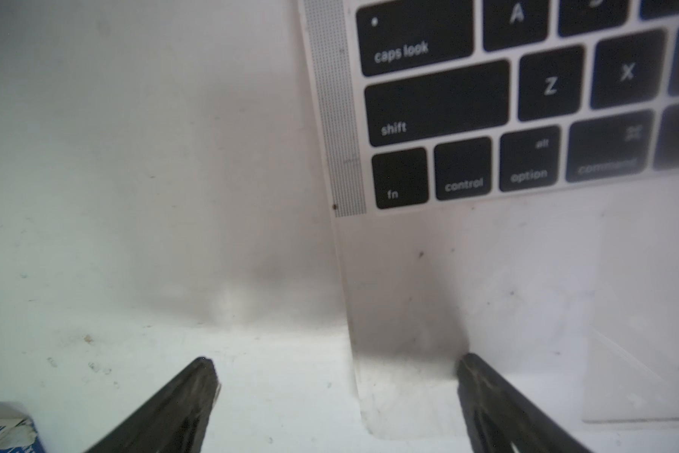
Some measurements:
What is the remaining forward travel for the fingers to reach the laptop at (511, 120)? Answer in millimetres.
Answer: 11
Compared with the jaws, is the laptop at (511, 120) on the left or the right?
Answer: right
